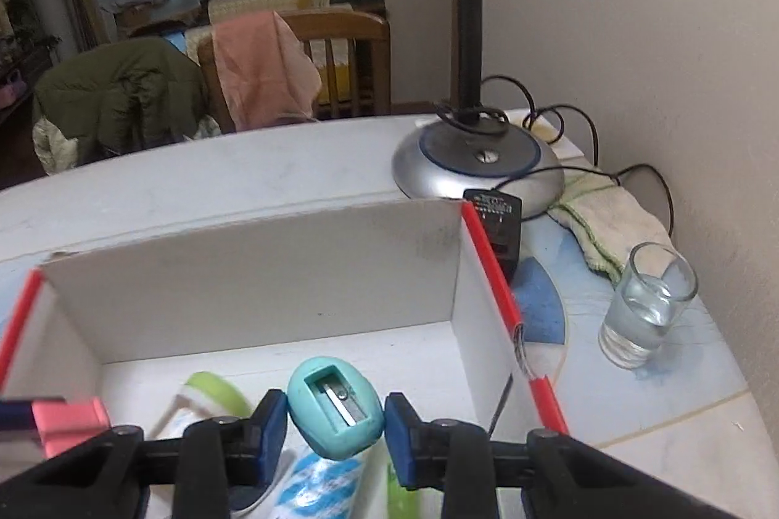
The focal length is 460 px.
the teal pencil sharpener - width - 1 in
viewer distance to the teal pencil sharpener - 6 in
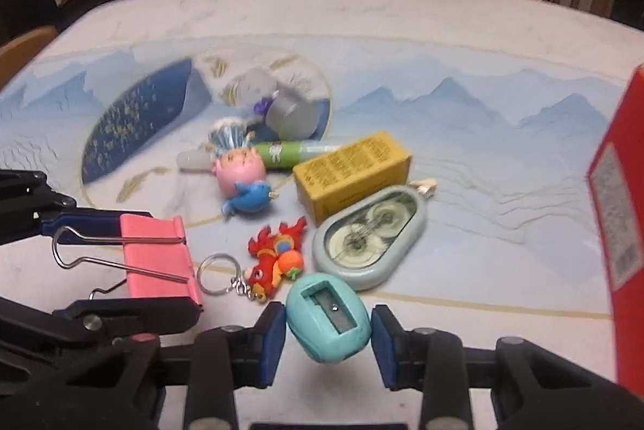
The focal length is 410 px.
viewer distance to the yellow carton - 10 in
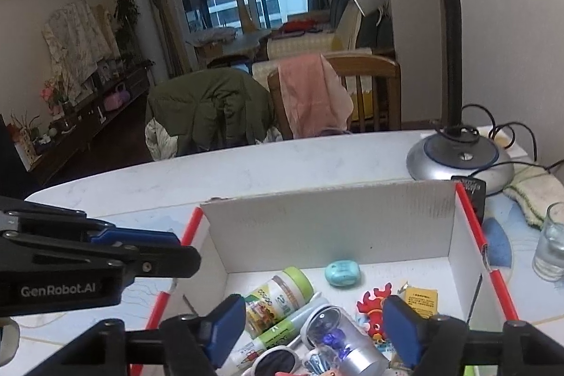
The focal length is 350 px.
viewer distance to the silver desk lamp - 20 in
